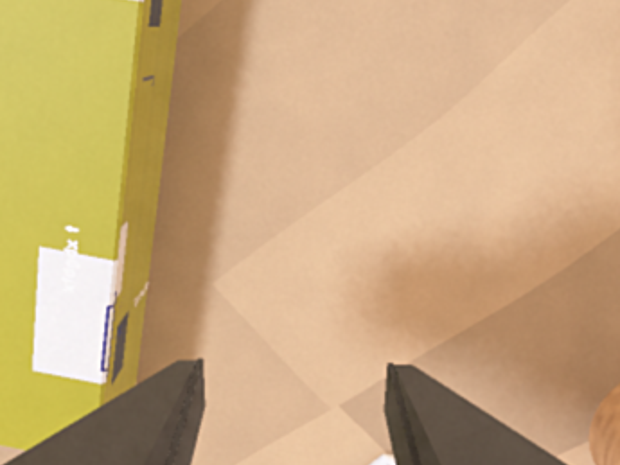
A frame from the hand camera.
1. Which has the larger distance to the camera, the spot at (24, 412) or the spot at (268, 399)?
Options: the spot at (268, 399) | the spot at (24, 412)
the spot at (268, 399)
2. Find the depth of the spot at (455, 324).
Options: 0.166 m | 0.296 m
0.166 m
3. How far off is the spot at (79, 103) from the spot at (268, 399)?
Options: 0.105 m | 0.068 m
0.105 m
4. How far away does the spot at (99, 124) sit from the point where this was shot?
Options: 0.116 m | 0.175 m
0.116 m
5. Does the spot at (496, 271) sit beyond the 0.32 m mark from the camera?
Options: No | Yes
No
